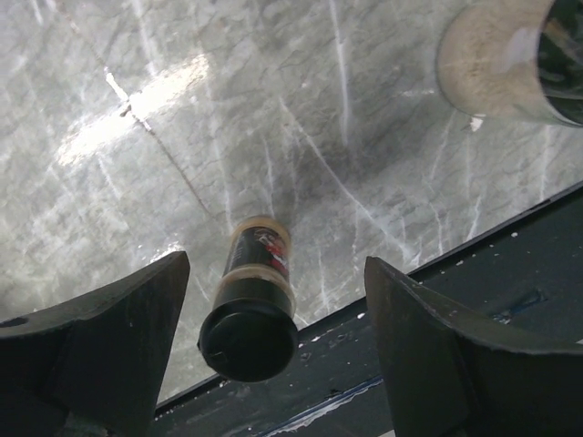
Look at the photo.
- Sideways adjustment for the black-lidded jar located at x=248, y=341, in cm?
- left by 1.0 cm
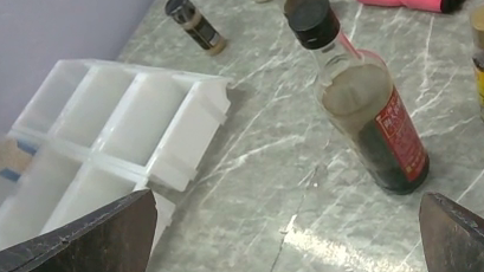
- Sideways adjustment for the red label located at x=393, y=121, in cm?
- right by 8.1 cm
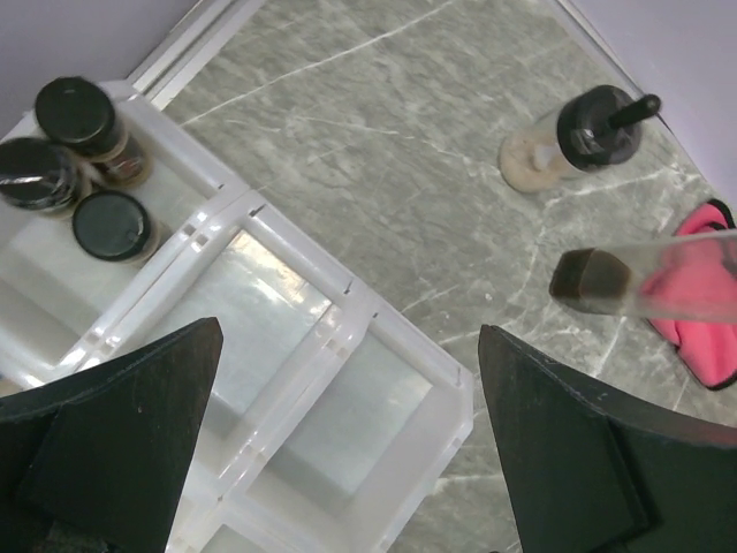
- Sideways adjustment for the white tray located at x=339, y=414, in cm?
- left by 1.9 cm
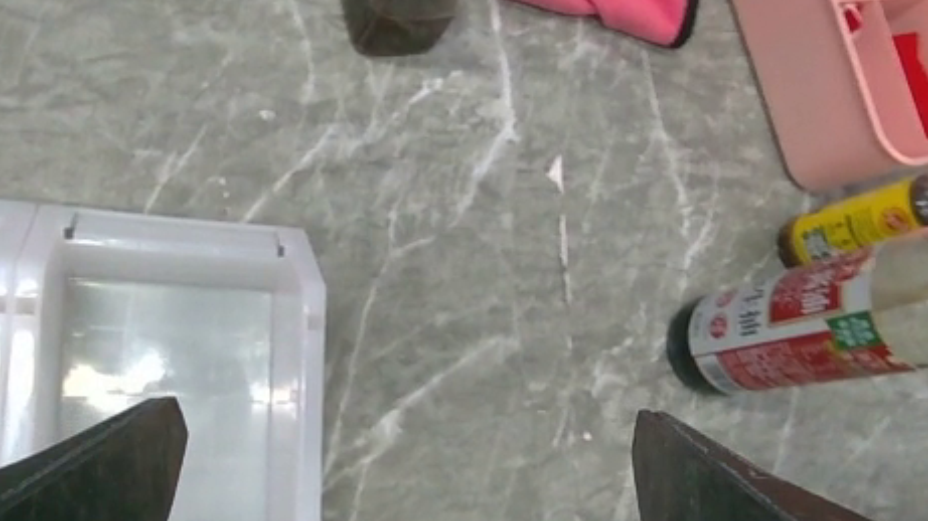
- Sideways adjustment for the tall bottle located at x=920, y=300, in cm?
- right by 21.5 cm
